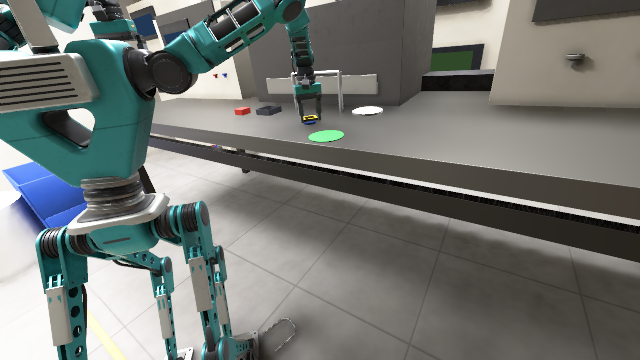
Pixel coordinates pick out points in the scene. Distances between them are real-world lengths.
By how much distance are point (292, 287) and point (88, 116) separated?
3.28 meters

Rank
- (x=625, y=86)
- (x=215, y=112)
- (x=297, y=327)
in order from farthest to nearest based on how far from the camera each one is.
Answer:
(x=215, y=112), (x=297, y=327), (x=625, y=86)

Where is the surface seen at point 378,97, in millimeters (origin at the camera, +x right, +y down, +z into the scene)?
(257, -363, 1108)

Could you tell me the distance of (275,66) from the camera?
1339 millimetres

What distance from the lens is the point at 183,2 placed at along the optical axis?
2286 mm

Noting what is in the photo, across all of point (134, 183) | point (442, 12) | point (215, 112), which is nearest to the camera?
point (134, 183)

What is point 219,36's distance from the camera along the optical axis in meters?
0.56

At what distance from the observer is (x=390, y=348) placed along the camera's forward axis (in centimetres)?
103.2

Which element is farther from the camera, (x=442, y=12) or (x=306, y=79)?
(x=442, y=12)

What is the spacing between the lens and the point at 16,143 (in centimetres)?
53.1

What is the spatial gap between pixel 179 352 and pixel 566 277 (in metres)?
1.84

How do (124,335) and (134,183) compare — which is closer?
(134,183)

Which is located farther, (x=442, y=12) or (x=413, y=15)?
(x=442, y=12)

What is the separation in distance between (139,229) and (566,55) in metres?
1.33

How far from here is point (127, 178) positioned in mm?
616

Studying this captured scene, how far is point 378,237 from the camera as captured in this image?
1624 mm

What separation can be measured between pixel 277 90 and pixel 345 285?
1.11m

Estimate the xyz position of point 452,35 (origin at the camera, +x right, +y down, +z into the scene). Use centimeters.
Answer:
(96.6, -105.3, 183.8)

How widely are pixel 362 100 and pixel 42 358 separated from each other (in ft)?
6.10

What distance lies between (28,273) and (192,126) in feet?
5.46

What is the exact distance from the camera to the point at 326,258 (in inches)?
59.29

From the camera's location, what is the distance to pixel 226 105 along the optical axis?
1526 millimetres

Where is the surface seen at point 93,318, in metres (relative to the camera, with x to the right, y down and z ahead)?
(-1.158, 0.708, 1.289)
